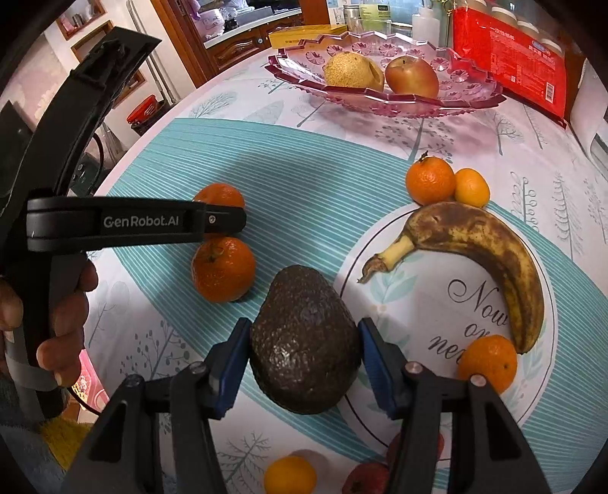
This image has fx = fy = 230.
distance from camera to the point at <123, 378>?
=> Somewhere near 0.150 meters.
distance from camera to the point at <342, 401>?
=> Somewhere near 0.123 meters.
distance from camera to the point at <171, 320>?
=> Somewhere near 0.165 meters.
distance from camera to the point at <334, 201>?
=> Somewhere near 0.179 meters.
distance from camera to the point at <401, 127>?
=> Somewhere near 0.204 meters.
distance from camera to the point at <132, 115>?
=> Somewhere near 0.807 meters.
